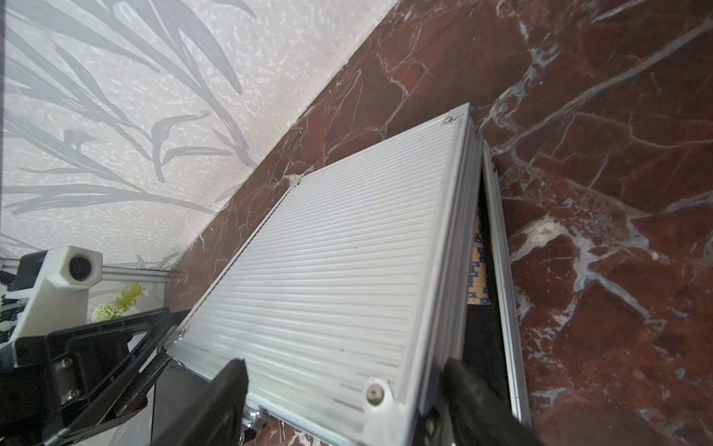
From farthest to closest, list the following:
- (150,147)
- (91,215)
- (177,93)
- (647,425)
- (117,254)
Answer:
(117,254) → (91,215) → (150,147) → (177,93) → (647,425)

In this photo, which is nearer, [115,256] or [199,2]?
[199,2]

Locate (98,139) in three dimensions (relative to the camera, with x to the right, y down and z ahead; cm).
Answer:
(-45.2, -13.7, 43.4)

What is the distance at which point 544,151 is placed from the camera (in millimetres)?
215

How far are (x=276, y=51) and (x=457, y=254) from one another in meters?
0.41

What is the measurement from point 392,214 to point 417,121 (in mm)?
187

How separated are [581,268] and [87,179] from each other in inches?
29.90

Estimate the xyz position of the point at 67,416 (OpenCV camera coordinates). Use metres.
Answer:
(-0.186, 0.116, 0.159)

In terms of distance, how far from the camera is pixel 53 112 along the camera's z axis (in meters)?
0.38

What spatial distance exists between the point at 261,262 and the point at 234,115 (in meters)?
0.37

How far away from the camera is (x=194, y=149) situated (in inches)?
19.83

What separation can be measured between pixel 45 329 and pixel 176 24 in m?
0.35

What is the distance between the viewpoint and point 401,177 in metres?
0.17

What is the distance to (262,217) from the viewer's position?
1.581 feet

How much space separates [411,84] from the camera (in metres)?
0.31

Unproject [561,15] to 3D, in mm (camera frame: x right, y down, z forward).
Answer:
(167, -159, 225)

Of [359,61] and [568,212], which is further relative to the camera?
[359,61]

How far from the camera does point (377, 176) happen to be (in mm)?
187

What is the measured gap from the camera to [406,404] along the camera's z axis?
79 mm

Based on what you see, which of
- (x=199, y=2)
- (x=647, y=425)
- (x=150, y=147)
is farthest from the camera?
(x=150, y=147)

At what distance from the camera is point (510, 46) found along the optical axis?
0.808 feet

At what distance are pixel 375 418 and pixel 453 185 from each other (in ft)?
0.34

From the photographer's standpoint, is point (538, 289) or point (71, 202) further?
point (71, 202)
